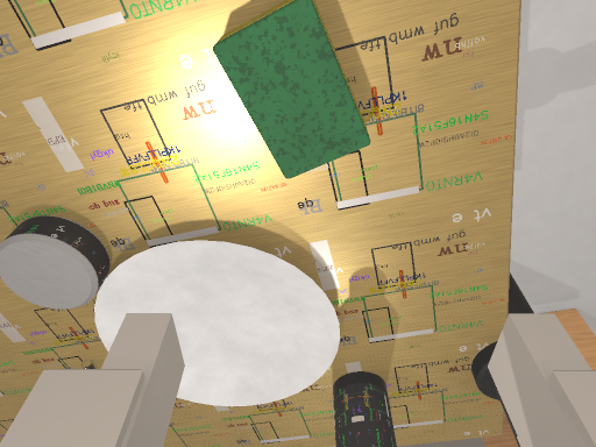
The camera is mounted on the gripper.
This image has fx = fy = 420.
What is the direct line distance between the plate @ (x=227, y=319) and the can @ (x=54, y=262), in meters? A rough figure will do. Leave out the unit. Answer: 0.17
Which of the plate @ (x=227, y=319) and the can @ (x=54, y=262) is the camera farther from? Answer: plate
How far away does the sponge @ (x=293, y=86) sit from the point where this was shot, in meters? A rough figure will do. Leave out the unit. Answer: 0.26
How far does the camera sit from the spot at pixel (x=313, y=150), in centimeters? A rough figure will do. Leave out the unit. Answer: 28
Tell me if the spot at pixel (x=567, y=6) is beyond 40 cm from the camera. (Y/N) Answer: Y
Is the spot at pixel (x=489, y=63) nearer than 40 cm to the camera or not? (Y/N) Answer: Y
